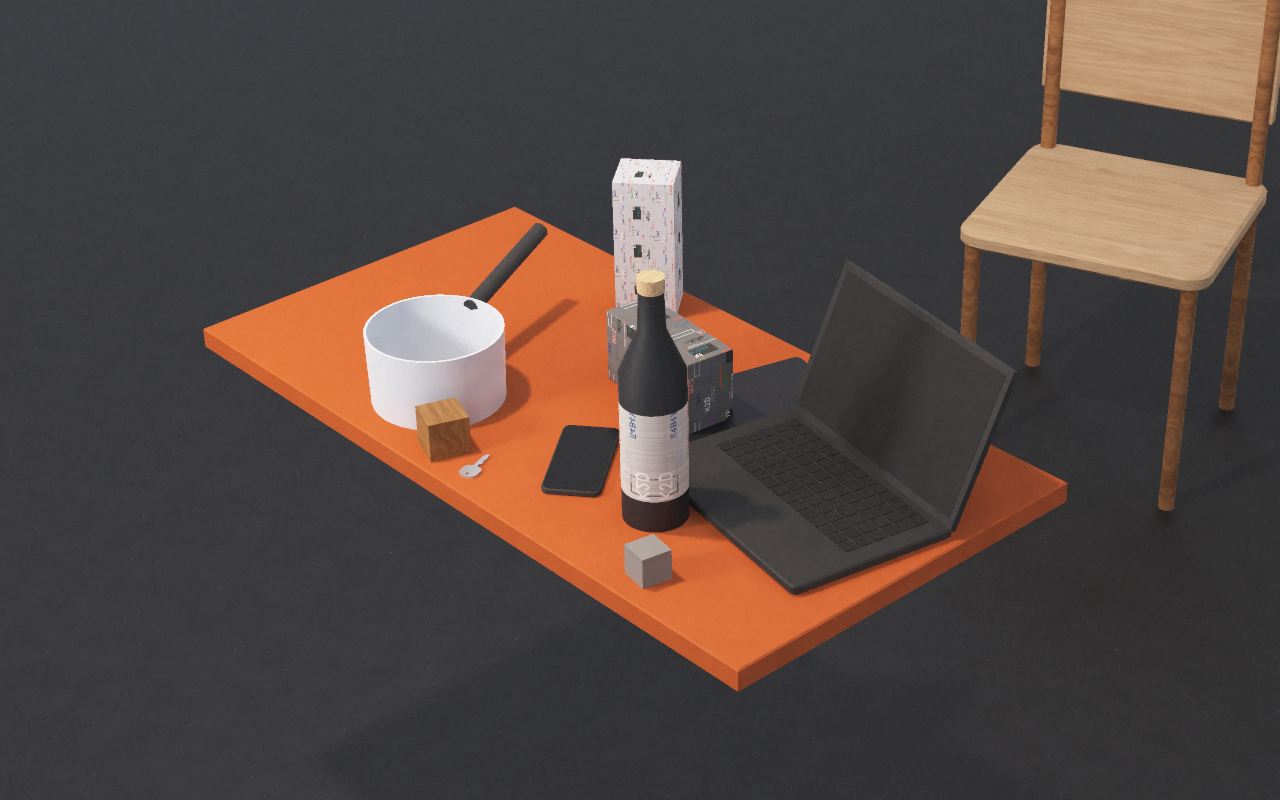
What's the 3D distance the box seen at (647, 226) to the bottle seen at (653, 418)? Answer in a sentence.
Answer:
The straight-line distance between the box seen at (647, 226) and the bottle seen at (653, 418) is 50 cm.
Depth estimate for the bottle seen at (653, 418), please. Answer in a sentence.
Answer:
The distance from the camera to the bottle seen at (653, 418) is 255 cm.
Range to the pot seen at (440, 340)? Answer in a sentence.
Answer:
The estimated depth of the pot seen at (440, 340) from the camera is 295 cm.
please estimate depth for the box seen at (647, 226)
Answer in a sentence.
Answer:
The box seen at (647, 226) has a depth from the camera of 299 cm.
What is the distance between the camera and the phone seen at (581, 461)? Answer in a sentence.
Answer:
From the lens, the phone seen at (581, 461) is about 275 cm away.
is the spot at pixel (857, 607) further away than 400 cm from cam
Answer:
Nope
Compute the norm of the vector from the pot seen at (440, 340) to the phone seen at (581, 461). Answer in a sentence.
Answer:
Between the pot seen at (440, 340) and the phone seen at (581, 461), the distance is 31 cm.
